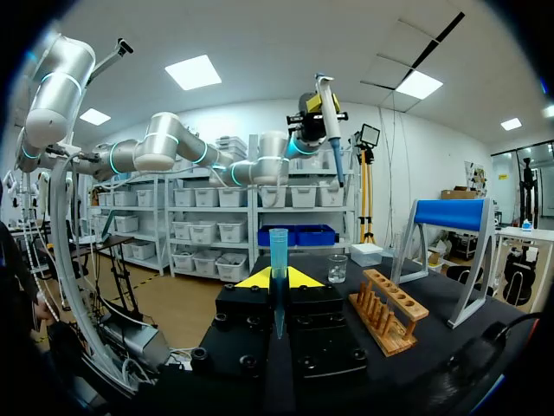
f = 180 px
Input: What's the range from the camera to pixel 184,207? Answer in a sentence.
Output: The camera is 6.7 feet from pixel 184,207.
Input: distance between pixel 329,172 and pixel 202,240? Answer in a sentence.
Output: That's roughly 5.4 feet.
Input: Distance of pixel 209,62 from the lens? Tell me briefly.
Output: About 5.0 feet from the camera.
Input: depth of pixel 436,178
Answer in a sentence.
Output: Pixel 436,178 sits about 8.0 feet away.
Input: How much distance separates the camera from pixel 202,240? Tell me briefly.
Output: About 6.3 feet from the camera.
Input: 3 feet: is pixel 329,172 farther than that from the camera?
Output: yep
